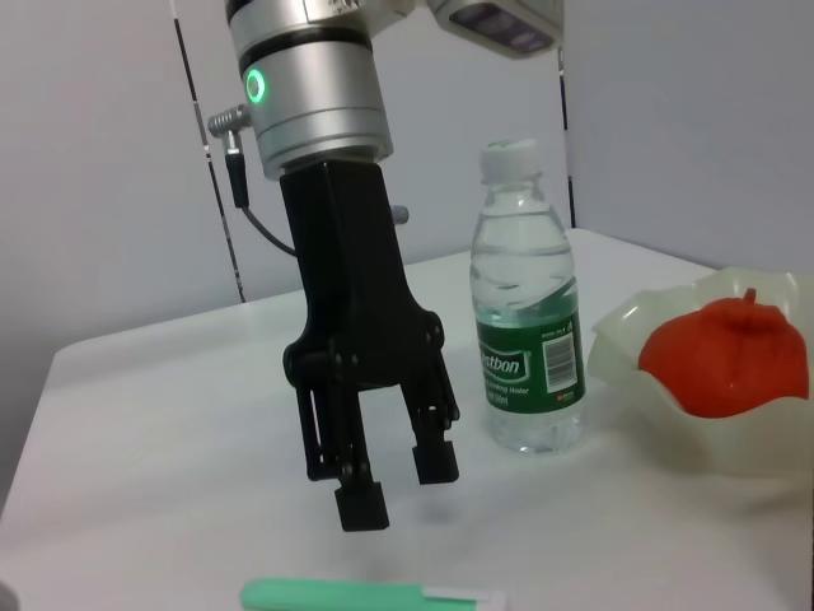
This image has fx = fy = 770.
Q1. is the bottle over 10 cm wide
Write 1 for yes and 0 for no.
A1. 0

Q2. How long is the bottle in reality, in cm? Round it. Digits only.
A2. 18

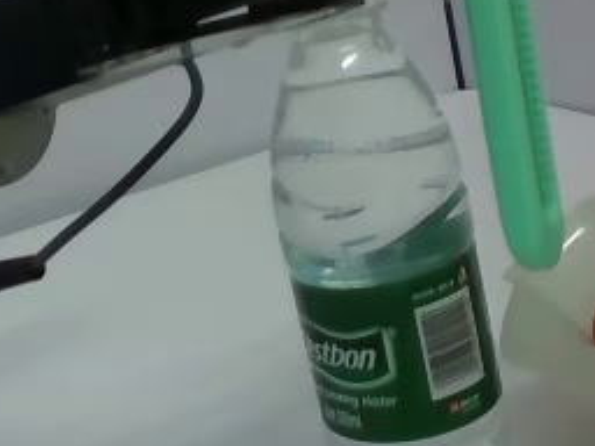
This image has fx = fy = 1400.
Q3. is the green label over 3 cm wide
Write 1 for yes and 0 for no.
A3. 1

